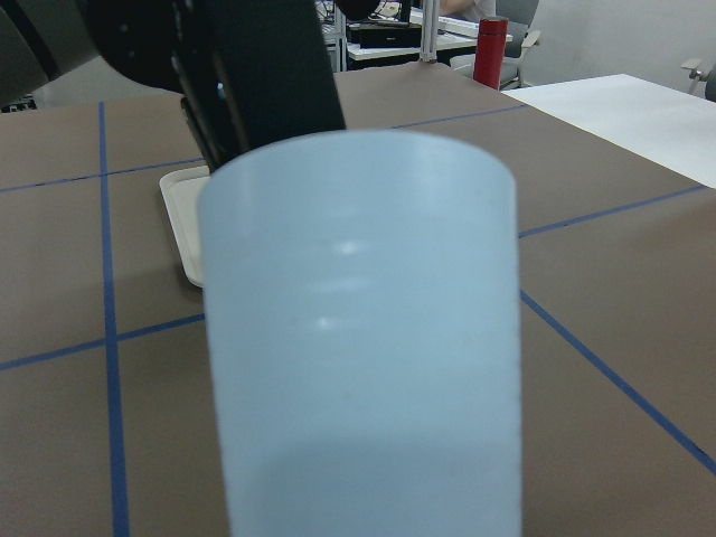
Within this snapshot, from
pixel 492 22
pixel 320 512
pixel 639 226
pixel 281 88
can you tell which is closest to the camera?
pixel 320 512

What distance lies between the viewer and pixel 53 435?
40.3 centimetres

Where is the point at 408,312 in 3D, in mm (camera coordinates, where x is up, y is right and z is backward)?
(-9, 10, -103)

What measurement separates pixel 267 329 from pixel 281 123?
0.067 m

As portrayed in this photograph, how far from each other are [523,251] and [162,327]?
1.338 ft

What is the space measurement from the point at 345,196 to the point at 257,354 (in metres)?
0.037

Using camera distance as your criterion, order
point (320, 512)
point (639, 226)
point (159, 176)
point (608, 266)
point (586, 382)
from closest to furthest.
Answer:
point (320, 512) < point (586, 382) < point (608, 266) < point (639, 226) < point (159, 176)

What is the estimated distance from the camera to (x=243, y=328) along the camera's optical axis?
0.363ft

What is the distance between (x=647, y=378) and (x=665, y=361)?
32mm

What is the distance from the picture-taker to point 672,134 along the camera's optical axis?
3.834ft

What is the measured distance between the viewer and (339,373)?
102 millimetres

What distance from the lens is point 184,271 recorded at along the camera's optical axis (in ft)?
1.916

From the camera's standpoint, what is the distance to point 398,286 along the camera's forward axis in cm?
10.3

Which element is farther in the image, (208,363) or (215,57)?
(208,363)

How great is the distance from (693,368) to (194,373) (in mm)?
438

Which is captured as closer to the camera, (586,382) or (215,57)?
(215,57)

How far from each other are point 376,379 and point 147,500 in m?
0.328

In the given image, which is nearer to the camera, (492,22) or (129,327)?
(129,327)

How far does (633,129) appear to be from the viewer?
1204 mm

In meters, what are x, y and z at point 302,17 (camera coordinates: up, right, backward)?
(0.068, -0.016, -0.141)

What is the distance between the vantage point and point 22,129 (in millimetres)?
973

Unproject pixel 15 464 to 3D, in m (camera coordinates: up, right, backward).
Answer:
(-0.147, -0.256, -0.382)

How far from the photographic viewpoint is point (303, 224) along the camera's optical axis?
104mm
